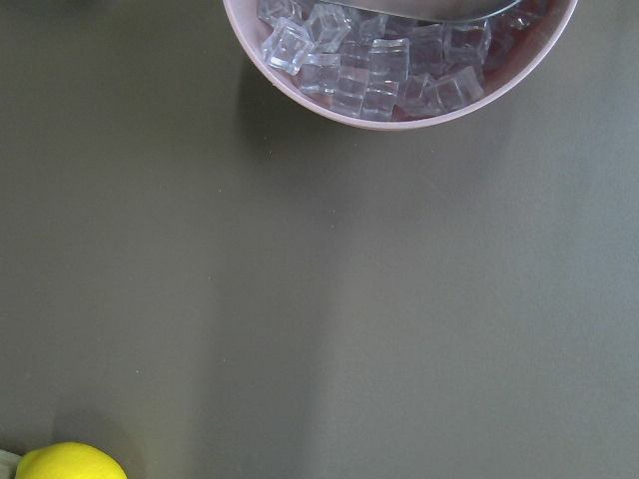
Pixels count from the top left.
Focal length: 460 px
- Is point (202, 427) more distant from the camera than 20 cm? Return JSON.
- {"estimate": true}
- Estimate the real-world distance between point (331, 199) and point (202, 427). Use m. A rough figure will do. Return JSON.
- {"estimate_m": 0.21}
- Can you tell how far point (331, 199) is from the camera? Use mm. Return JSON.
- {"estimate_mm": 352}
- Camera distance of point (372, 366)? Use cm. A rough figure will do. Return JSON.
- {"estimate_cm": 35}
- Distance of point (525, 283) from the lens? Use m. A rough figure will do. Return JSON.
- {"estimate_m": 0.34}
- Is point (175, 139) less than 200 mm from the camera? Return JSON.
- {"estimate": false}
